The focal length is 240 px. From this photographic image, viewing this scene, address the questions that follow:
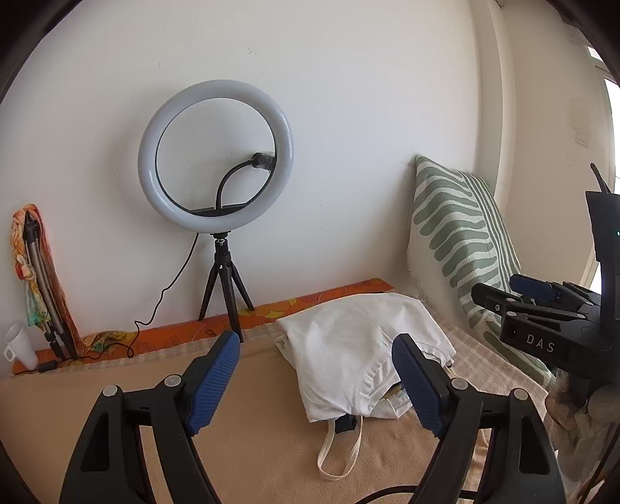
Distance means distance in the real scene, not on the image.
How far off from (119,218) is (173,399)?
1.385 ft

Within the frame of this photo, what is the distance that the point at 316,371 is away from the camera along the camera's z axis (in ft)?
0.96

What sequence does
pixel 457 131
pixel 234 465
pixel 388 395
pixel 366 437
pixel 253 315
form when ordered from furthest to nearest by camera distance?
1. pixel 457 131
2. pixel 253 315
3. pixel 388 395
4. pixel 366 437
5. pixel 234 465

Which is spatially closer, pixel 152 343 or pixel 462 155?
pixel 152 343

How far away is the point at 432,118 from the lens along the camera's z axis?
1.991 ft

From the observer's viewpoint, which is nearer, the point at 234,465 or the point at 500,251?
the point at 234,465

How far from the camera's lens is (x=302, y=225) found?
0.54 metres

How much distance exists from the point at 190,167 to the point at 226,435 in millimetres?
441

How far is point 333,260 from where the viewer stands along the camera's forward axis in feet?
2.09

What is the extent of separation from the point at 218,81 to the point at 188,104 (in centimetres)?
5.4

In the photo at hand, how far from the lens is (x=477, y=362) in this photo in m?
0.41

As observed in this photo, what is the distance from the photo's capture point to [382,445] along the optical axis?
25.9 centimetres

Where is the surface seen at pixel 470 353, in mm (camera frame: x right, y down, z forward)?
(364, 198, 434)

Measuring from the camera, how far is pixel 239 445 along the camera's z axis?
247 mm

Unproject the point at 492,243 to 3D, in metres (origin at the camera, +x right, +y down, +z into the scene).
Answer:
(0.672, -0.090, 0.698)

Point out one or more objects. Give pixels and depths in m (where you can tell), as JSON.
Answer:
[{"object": "scarf", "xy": [36, 309]}, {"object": "tripod", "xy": [223, 261], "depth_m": 0.417}, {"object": "folded white T-shirt", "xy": [357, 345], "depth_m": 0.338}, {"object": "white strap", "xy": [341, 446], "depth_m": 0.259}, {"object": "beige blanket", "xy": [252, 438], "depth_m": 0.261}, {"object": "white mug", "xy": [18, 345]}]

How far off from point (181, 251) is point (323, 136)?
0.39 m

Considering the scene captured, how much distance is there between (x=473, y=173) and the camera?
864 mm
